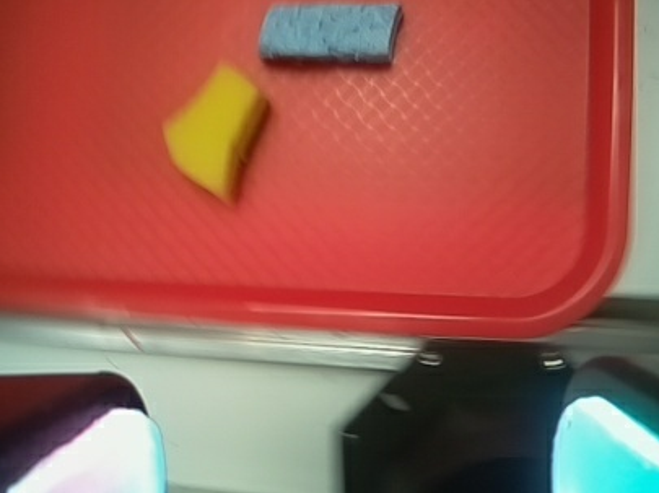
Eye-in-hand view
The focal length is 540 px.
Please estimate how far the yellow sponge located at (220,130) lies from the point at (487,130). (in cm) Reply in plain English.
Around 13.7 centimeters.
